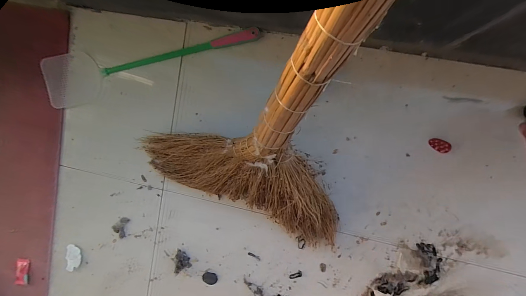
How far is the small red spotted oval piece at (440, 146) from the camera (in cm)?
46.6
